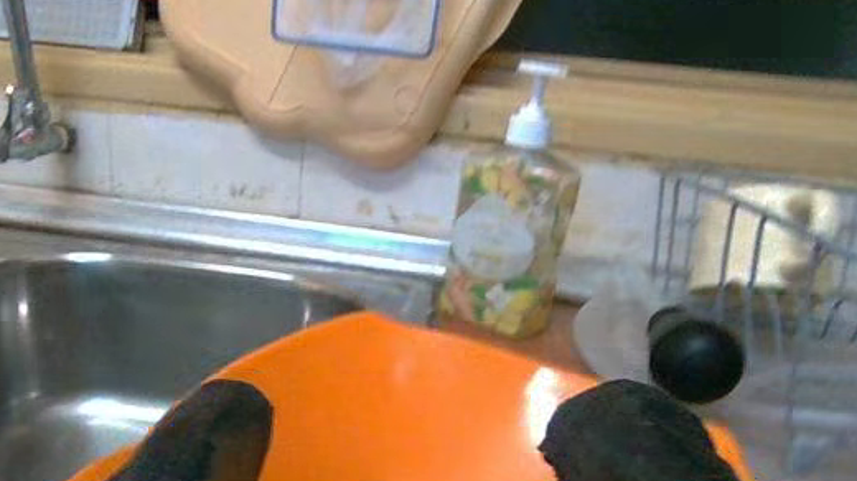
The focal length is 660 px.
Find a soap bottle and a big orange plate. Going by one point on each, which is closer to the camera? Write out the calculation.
Soap bottle: at (518, 191), depth: about 43.6 cm
Big orange plate: at (434, 417), depth: about 27.7 cm
Comparison: 27.7 < 43.6
Closer to the camera: big orange plate
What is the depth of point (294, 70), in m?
0.546
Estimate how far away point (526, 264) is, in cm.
44.8
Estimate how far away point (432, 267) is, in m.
0.560
